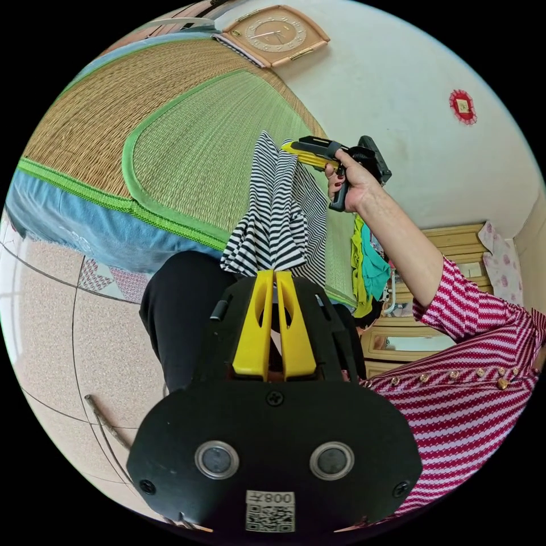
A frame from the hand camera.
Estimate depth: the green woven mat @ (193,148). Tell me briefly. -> The depth is 0.23 metres.
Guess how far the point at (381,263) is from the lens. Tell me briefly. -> Looks like 1.27 metres.
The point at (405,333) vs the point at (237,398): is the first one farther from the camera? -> yes
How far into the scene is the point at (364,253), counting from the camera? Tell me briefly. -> About 1.26 metres from the camera.
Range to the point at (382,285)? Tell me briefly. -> About 1.26 metres from the camera.
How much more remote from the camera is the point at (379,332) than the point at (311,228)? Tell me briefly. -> I'd say 1.41 metres.
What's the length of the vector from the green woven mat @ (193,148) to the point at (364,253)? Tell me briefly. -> I'd say 1.39 metres.
